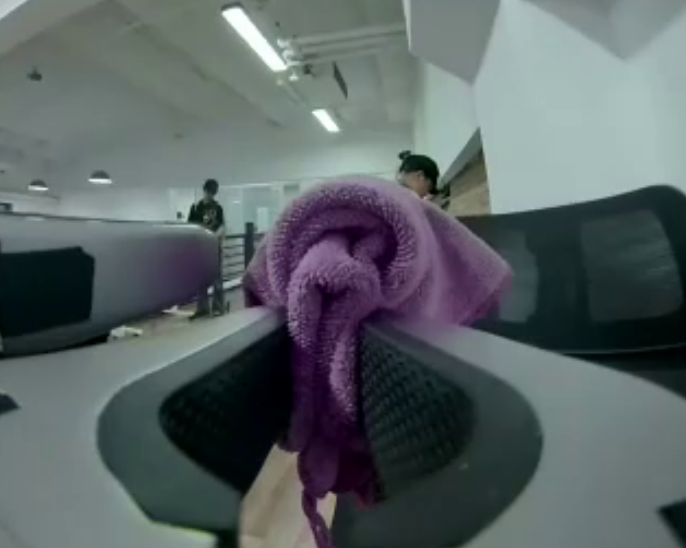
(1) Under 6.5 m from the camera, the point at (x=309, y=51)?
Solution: Yes.
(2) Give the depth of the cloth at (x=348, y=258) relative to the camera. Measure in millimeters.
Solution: Depth: 94 mm.
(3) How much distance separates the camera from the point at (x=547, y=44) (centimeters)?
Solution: I'd estimate 41.4 cm.
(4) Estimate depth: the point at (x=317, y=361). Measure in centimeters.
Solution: About 10.5 cm from the camera.
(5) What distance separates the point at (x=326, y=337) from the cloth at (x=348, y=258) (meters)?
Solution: I get 0.024 m.
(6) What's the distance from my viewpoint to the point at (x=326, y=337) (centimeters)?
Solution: 10.1 cm from the camera.
